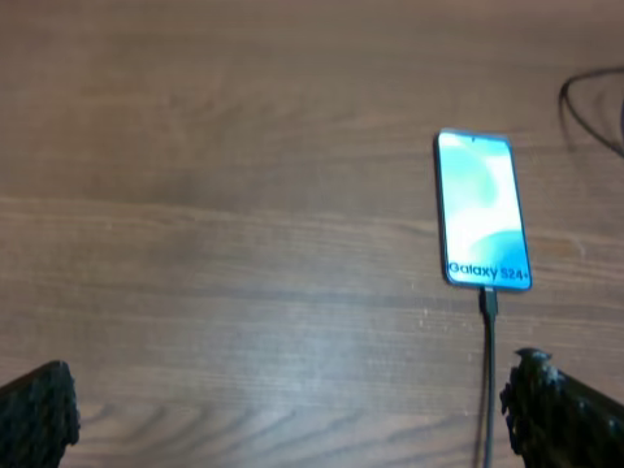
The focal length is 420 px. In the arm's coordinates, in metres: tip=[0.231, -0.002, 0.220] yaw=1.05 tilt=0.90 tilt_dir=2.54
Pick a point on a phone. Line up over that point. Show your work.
Phone: at (479, 202)
Spot straight below the gripper: (243, 416)
Offset right in the picture ≈ 0.207 m
Offset up in the picture ≈ 0.182 m
Picture right, in the arm's axes = (cos(yaw), sin(yaw)) = (cos(1.05), sin(1.05)) = (0.498, 0.867)
Picture up, in the arm's axes = (-sin(yaw), cos(yaw)) = (-0.867, 0.498)
Move = offset right · picture right + offset up · picture up = 0.207 · (0.498, 0.867) + 0.182 · (-0.867, 0.498) = (-0.055, 0.270) m
Goal = tip + move = (0.231, -0.002) + (-0.055, 0.270) = (0.176, 0.268) m
Length of the move = √((-0.055)² + 0.270²) = 0.276 m
Already lined up (within 0.02 m)? 0.276 ≥ 0.02, so no
